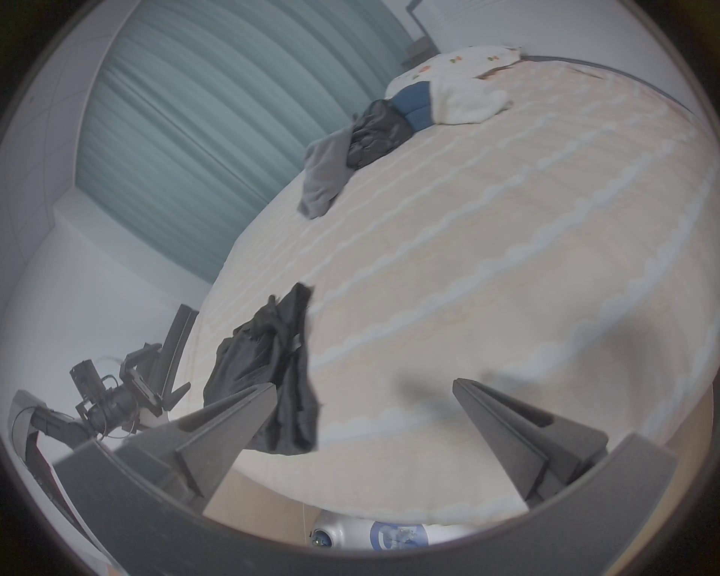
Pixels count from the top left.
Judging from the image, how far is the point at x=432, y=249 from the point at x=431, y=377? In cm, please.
11.8 cm
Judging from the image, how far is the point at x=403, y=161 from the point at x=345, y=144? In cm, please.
17.8 cm
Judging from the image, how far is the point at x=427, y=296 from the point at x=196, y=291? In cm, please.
291.9 cm
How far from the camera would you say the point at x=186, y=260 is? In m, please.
1.908 m
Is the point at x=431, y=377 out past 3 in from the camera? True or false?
True
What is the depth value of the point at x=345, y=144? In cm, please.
40.0 cm
